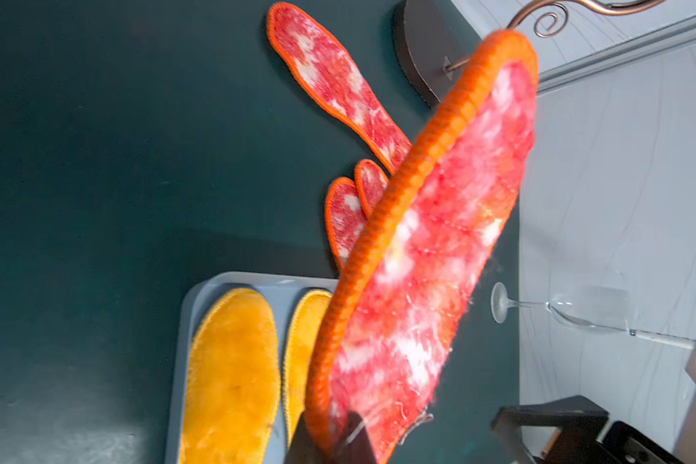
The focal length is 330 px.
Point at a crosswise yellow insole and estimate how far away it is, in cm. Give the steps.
Pixel: (233, 379)
Opposite edges: (183, 415), (272, 424)
Span in the image = sqrt((272 - 183)^2 + (424 - 415)^2) = 89 px
Real span ≈ 6.7 cm
Distance = focal length * real span / span in the image = 330 * 6.7 / 89 = 24.8 cm
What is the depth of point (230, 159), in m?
0.27
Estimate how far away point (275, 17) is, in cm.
29.2
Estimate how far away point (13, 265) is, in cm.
17.9
